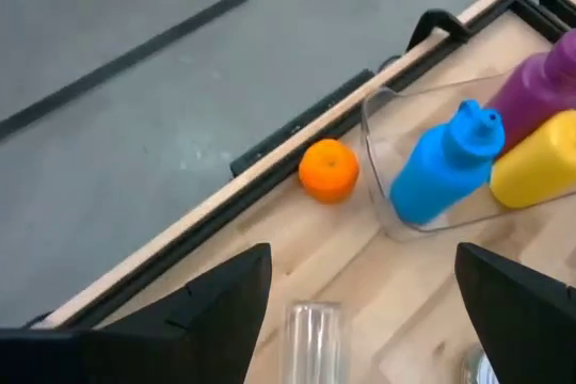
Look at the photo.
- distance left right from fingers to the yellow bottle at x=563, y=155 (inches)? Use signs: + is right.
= 8.3
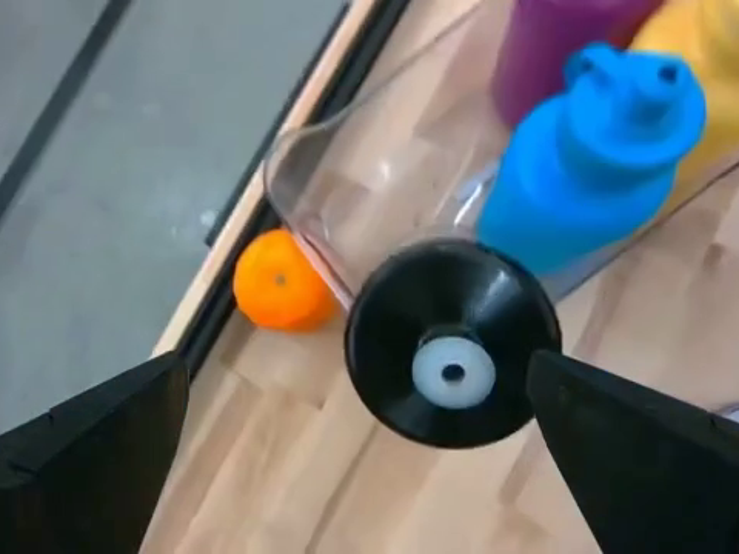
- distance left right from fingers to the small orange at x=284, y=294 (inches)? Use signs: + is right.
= -1.3
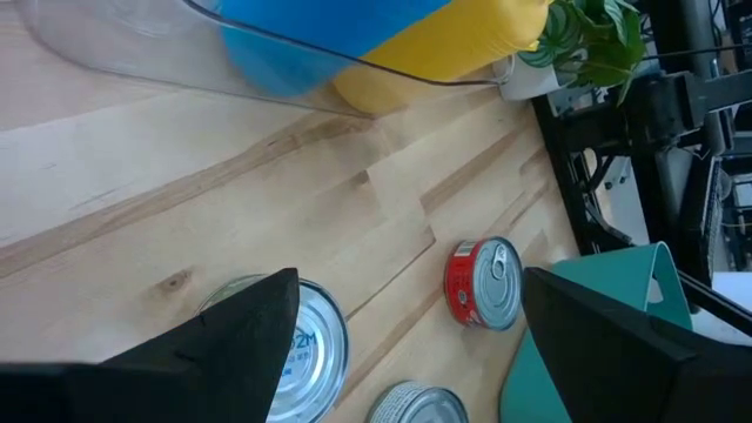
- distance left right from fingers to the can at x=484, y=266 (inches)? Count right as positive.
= 3.3
